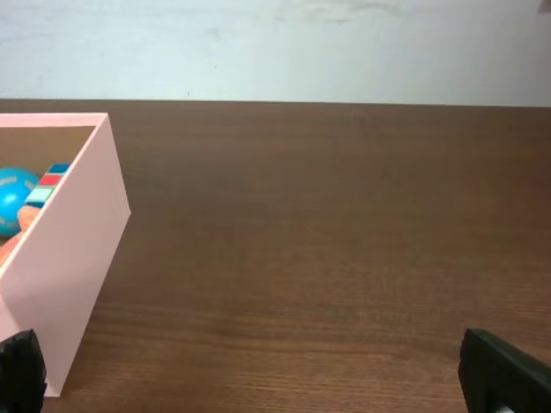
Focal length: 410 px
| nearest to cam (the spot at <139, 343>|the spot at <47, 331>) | The spot at <47, 331> |
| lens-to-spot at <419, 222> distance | 393 mm |
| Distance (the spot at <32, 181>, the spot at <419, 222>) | 347 mm |
